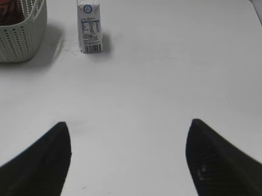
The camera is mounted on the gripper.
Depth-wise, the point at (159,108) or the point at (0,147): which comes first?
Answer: The point at (0,147).
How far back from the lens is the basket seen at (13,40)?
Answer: Approx. 368 mm.
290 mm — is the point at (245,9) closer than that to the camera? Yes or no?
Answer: No.
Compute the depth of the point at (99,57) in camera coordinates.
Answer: Approx. 438 mm.
